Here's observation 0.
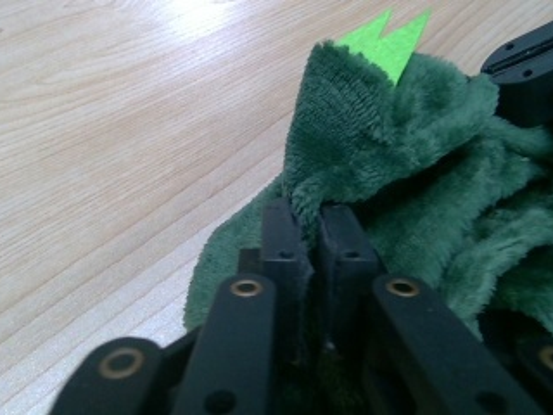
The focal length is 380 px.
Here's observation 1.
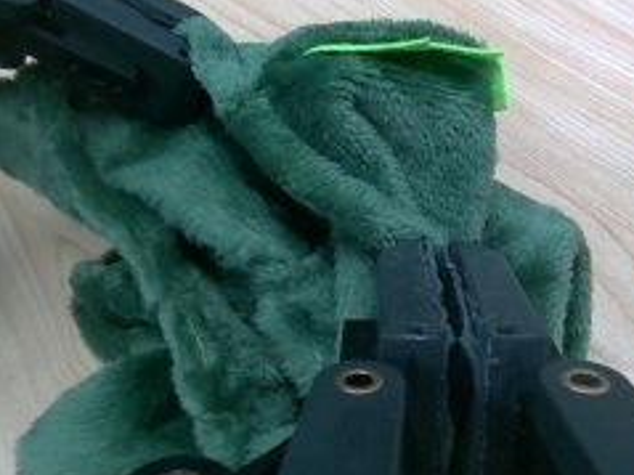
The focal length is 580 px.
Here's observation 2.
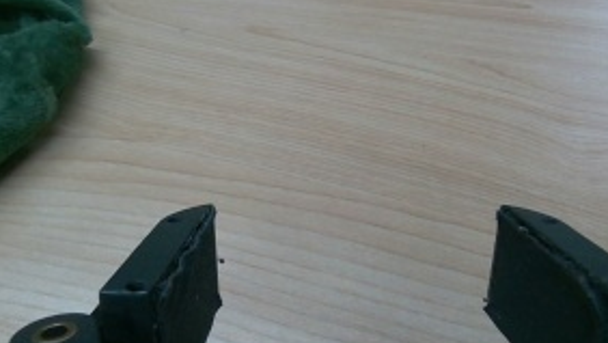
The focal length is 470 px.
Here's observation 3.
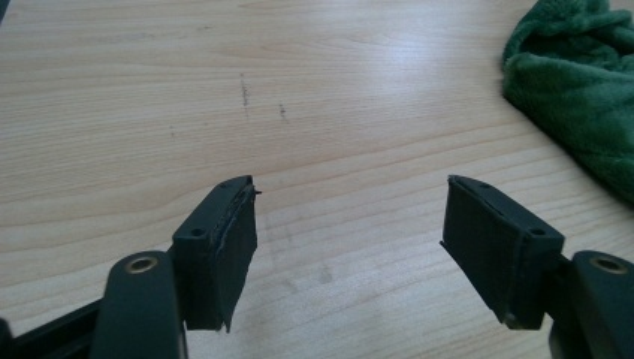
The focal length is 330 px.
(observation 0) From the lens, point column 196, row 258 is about 165 mm away.
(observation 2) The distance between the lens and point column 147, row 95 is 227 mm.
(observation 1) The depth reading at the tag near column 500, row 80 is 122 mm.
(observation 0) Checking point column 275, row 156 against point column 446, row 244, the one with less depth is point column 446, row 244.
